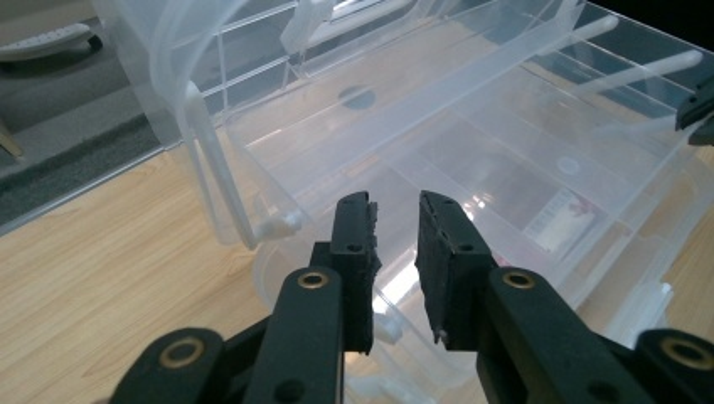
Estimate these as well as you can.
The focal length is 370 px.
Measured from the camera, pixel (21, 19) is 50.5 inches away.
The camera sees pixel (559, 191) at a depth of 15.7 inches.
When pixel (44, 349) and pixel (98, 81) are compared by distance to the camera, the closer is pixel (44, 349).
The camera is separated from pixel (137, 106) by 53.2 inches.
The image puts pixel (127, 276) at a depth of 12.9 inches.
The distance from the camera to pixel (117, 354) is 11.3 inches.
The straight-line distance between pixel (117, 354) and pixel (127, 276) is 2.7 inches.
